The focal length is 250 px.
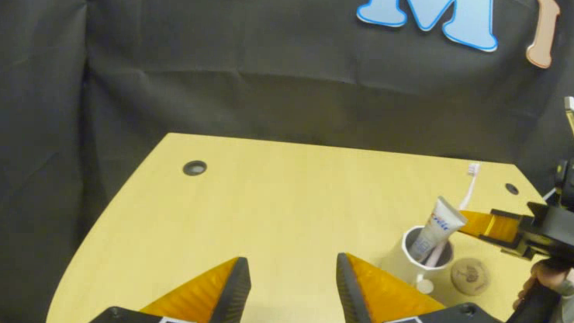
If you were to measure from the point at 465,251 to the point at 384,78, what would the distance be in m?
0.51

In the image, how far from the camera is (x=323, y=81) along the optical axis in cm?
61.6

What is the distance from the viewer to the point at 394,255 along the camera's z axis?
11.86 inches

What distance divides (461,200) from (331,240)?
357mm

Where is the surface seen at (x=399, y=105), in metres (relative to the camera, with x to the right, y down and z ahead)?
(0.307, -0.174, 0.610)

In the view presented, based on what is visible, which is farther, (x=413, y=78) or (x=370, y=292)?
(x=413, y=78)

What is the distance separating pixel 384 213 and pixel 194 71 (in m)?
0.65

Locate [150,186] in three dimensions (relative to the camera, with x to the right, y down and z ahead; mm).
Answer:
(-308, 66, 491)

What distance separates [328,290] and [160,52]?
0.79 metres

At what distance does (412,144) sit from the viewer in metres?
0.67

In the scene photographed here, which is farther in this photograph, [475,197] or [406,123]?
[406,123]

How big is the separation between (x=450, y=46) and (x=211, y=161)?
0.71m

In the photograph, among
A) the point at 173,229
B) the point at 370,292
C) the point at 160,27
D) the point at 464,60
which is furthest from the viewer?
the point at 160,27

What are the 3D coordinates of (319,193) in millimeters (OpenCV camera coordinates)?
(66, 76, 502)

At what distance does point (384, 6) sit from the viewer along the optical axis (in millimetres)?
459

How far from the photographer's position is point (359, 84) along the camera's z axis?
601 mm

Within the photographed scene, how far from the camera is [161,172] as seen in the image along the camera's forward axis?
1.751 feet

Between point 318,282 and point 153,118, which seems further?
point 153,118

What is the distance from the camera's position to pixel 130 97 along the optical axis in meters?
0.69

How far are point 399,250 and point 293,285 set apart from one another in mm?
163

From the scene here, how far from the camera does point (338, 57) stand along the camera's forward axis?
570 mm

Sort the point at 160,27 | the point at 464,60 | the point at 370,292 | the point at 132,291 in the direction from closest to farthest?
the point at 370,292 → the point at 132,291 → the point at 464,60 → the point at 160,27

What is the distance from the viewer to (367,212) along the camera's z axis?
0.46m
